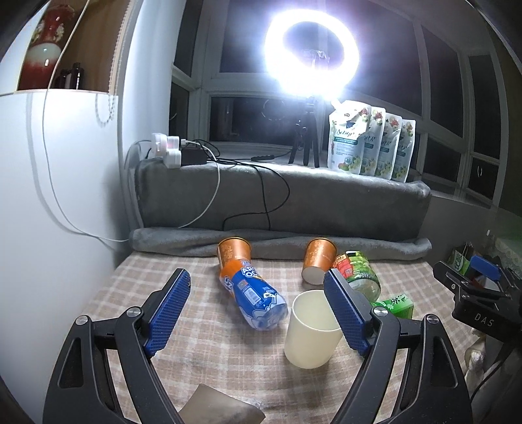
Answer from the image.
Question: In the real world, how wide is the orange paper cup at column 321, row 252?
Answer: about 58 millimeters

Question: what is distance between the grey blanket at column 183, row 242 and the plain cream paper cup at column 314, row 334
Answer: about 348 millimeters

